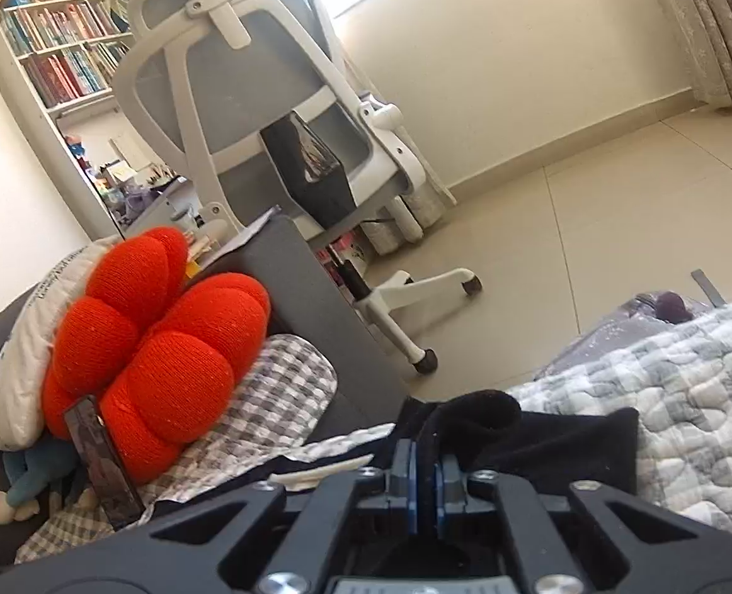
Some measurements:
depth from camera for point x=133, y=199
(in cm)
132.7 centimeters.
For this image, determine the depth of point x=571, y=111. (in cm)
180.4 centimeters.
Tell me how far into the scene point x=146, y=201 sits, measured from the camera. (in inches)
51.0 inches.
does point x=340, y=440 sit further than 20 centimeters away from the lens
Yes.
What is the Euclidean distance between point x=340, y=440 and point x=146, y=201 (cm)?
118.9 centimeters.
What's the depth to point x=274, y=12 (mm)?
846 millimeters.
